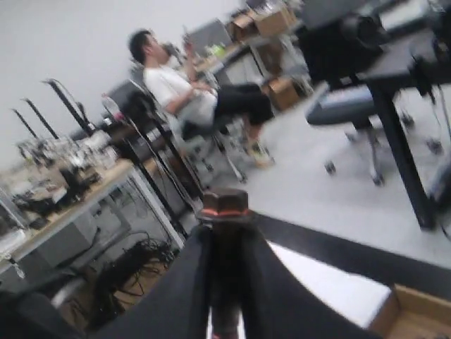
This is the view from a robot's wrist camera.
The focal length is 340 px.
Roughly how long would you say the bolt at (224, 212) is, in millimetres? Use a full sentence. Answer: In the real world, the longest dimension of the bolt at (224, 212) is about 15 mm.
